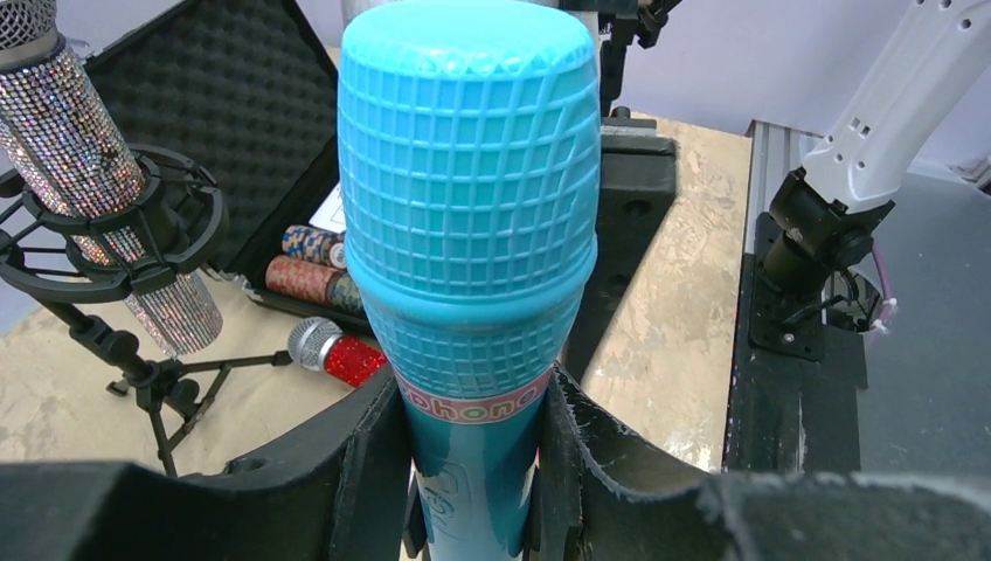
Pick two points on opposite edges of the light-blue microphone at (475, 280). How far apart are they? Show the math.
True size ~ 3.7 cm
Opposite edges: (355, 280), (587, 280)
Size in the image = 587 - 355 = 232 px
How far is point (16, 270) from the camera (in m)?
0.21
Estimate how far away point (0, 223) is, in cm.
22.2
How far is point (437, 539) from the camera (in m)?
0.14
